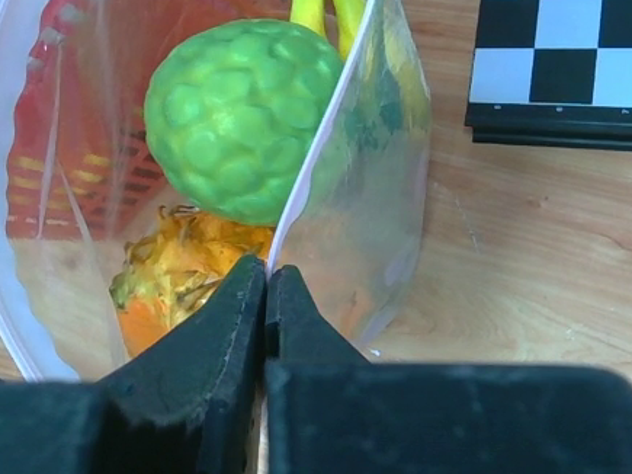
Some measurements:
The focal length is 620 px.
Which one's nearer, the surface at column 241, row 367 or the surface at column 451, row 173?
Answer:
Checking the surface at column 241, row 367 against the surface at column 451, row 173, the one with less depth is the surface at column 241, row 367.
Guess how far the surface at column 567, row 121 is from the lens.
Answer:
From where the picture was taken, the surface at column 567, row 121 is about 367 millimetres away.
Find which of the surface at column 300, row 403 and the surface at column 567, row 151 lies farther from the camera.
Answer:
Out of the surface at column 300, row 403 and the surface at column 567, row 151, the one further from the camera is the surface at column 567, row 151.
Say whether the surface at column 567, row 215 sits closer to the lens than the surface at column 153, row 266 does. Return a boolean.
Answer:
false
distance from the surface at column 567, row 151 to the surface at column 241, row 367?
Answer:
Measured point to point, the surface at column 567, row 151 and the surface at column 241, row 367 are 361 millimetres apart.
